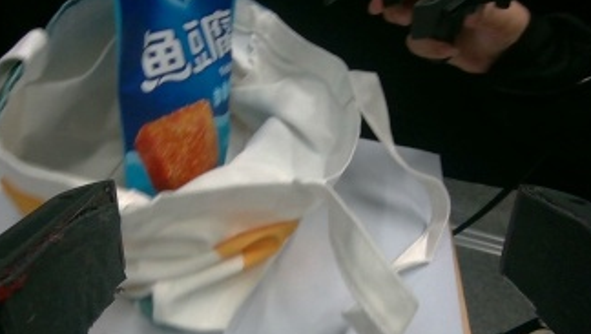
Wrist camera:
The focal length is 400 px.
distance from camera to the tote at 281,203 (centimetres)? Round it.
26 centimetres from the camera.

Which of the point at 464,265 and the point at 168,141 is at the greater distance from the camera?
The point at 464,265 is the farther one.

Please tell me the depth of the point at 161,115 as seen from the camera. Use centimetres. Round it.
28 centimetres or so.

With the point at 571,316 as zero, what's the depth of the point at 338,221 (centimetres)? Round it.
Roughly 13 centimetres farther from the camera.

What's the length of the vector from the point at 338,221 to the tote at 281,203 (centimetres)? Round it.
Best guess: 6 centimetres.

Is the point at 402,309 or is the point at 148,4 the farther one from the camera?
The point at 148,4, I'd say.

